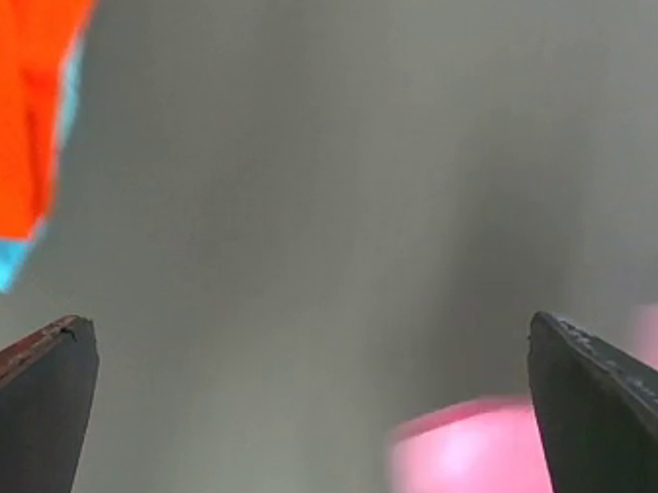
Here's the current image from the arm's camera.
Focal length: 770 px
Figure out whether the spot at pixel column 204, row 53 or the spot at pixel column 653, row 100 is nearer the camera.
The spot at pixel column 204, row 53.
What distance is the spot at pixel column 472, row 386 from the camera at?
Around 40.6 centimetres.
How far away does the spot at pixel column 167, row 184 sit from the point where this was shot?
Around 36.8 centimetres.
